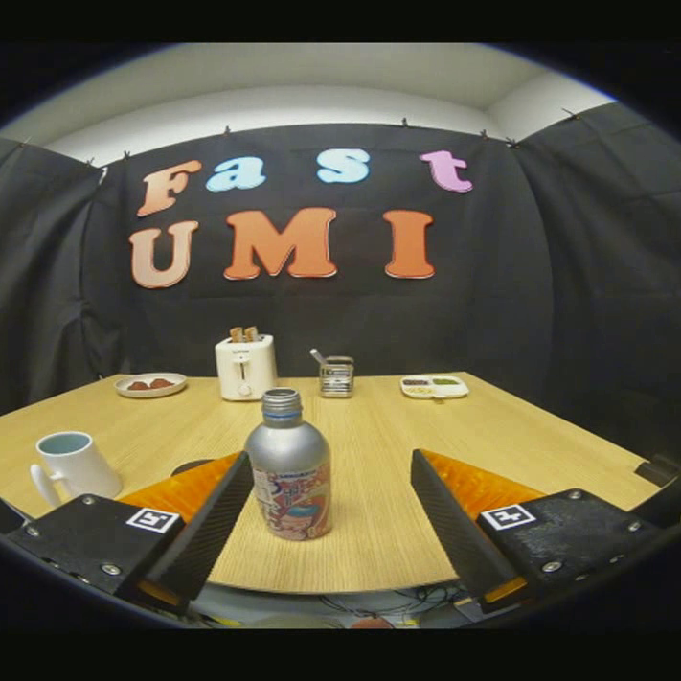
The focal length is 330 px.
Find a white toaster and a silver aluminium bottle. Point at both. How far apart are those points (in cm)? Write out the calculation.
White toaster: at (245, 367), depth ~ 61.8 cm
Silver aluminium bottle: at (287, 470), depth ~ 15.5 cm
Offset across the image ~ 15.7 cm
Depth offset = 61.8 - 15.5 = 46.3 cm
Straight-line distance = sqrt(offset across the image**2 + depth offset**2) = sqrt(15.7**2 + 46.3**2) = 48.9 cm
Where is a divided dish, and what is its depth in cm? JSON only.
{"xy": [434, 386], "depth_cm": 65.6}
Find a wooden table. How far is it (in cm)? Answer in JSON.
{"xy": [372, 537], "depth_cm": 18.6}
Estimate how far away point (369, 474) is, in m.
0.306
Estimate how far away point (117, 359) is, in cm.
104.1
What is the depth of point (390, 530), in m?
0.196
